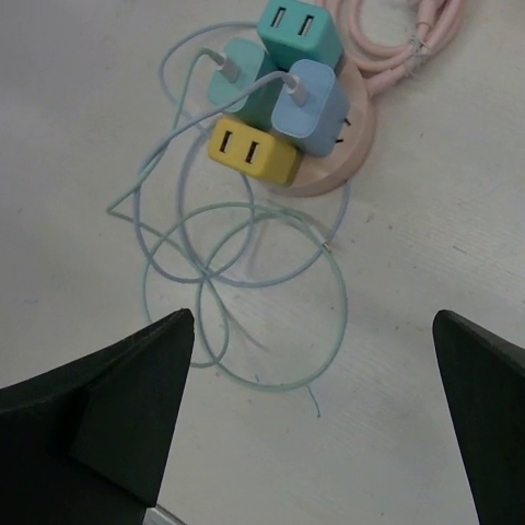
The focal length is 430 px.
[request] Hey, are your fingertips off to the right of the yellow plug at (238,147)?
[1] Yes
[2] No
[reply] 1
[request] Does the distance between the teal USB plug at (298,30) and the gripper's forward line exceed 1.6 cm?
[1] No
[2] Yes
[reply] 2
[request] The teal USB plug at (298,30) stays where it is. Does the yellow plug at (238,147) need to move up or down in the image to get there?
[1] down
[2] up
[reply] 2
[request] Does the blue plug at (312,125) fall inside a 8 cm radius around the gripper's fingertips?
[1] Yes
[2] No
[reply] 2
